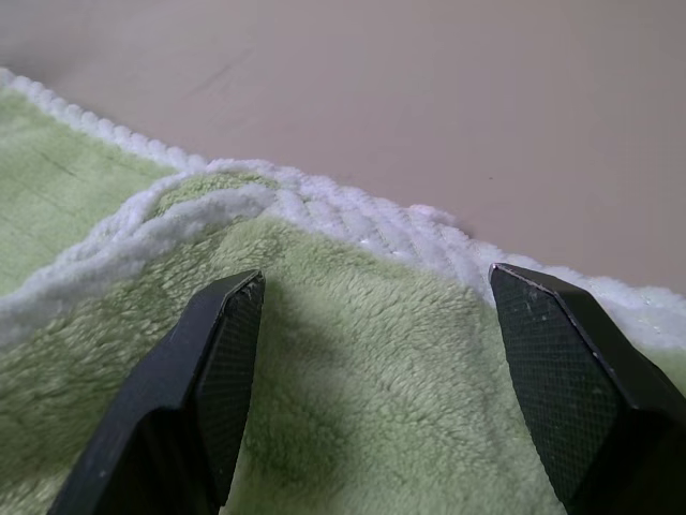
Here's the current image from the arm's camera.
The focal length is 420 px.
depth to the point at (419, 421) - 84 mm
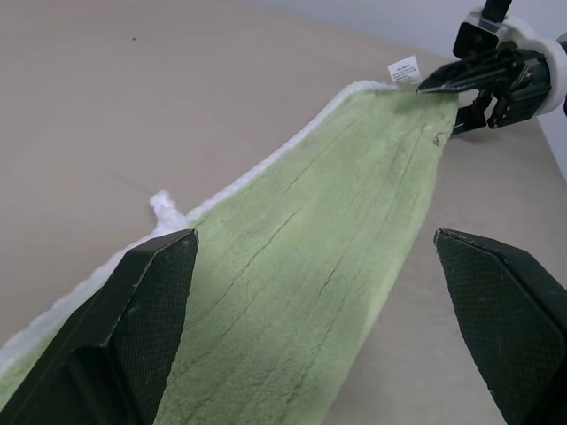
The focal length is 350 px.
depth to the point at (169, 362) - 79 mm
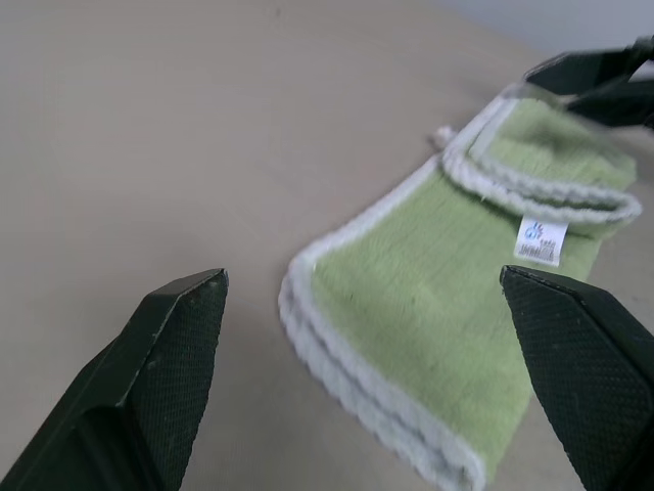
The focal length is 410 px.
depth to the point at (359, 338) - 169 mm
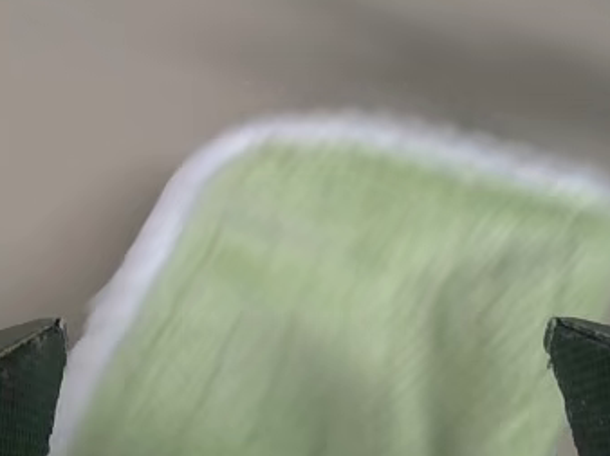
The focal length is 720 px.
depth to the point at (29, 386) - 85 mm
